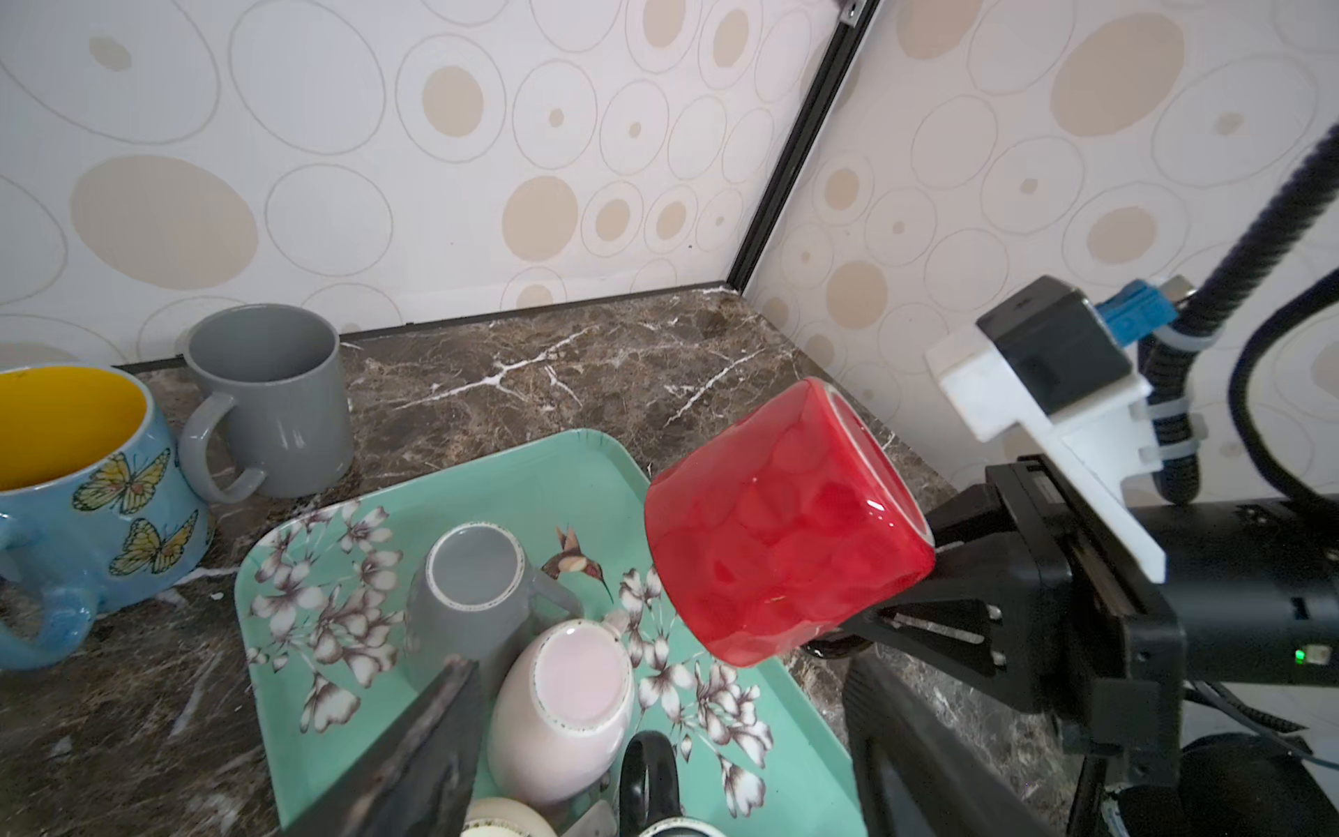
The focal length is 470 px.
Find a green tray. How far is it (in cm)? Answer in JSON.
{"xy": [323, 597], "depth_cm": 31.9}
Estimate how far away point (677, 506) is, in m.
0.189
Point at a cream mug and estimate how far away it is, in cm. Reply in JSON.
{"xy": [565, 699], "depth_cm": 23.3}
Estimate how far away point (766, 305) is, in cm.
91.3
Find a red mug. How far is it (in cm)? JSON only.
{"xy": [788, 530], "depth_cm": 16.1}
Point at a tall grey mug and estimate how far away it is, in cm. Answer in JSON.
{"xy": [262, 353], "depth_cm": 33.6}
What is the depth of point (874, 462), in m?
0.161
